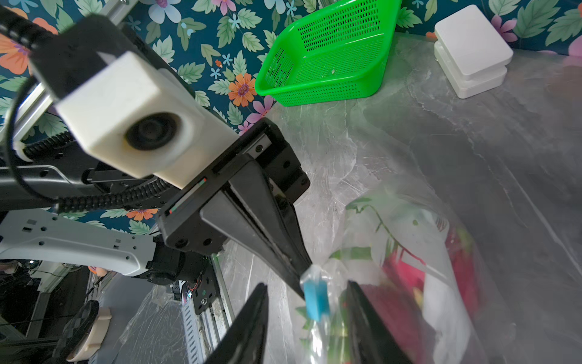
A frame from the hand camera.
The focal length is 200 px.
The distance between the lens and the surface at (x=479, y=105) is 14.0in.
A string stretched from the surface at (x=479, y=105) to the surface at (x=152, y=85) would measure 18.6in.
In the comparison between the surface at (x=152, y=85) and the surface at (x=176, y=301), the closer to the camera is the surface at (x=152, y=85).
From the viewpoint of this photo, the surface at (x=199, y=325) is 18.1in away.
The surface at (x=473, y=320) has a depth from the camera of 10.0in.
